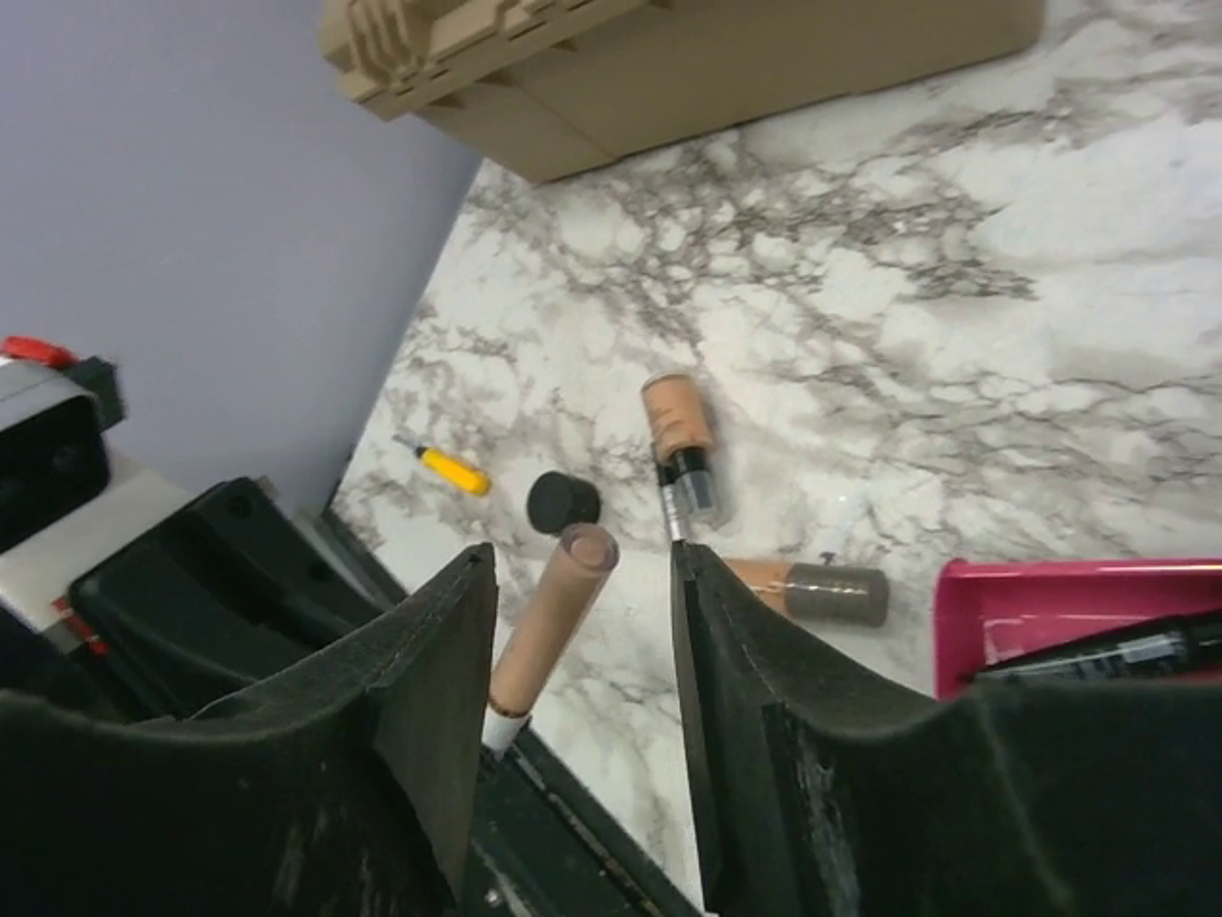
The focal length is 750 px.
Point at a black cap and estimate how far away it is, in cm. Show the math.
Pixel: (562, 501)
Edges: (527, 503), (600, 503)
Size in the image = 600 - 527 = 73 px
Actual size ≈ 5.2 cm
Distance from the camera = focal length · actual size / size in the image = 750 · 5.2 / 73 = 53.4 cm
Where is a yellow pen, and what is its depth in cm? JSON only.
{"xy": [468, 478], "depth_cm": 62.2}
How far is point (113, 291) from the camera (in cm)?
63.5
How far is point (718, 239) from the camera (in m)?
0.521
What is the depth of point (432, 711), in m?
0.104
